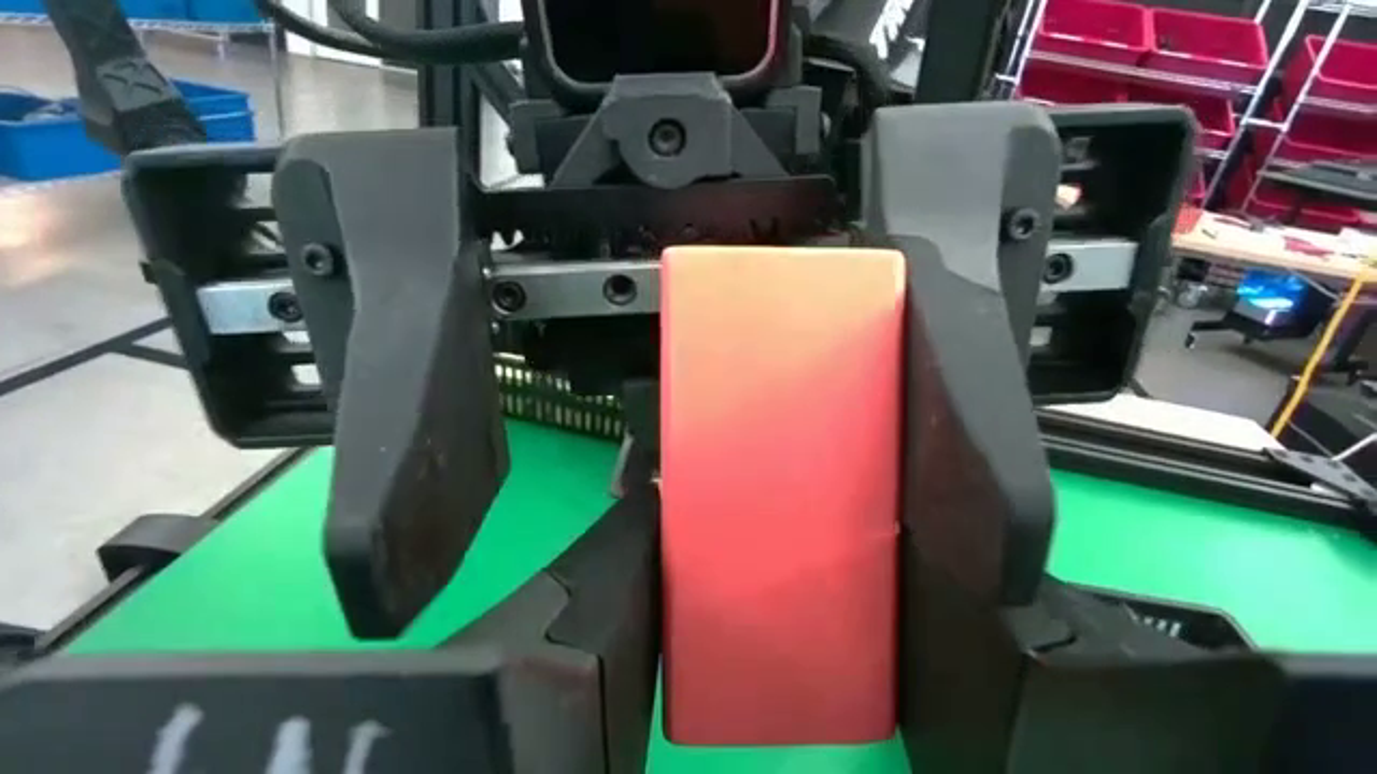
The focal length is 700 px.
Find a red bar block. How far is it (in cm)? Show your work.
Position in the image: (782, 314)
Edges: (663, 496), (898, 496)
Span in the image = 898 - 663 = 235 px
True span: about 2.9 cm
Distance from the camera = focal length * true span / span in the image = 700 * 2.9 / 235 = 8.6 cm
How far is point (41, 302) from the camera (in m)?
2.168
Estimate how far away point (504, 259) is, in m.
0.124
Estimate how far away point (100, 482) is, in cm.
150.4
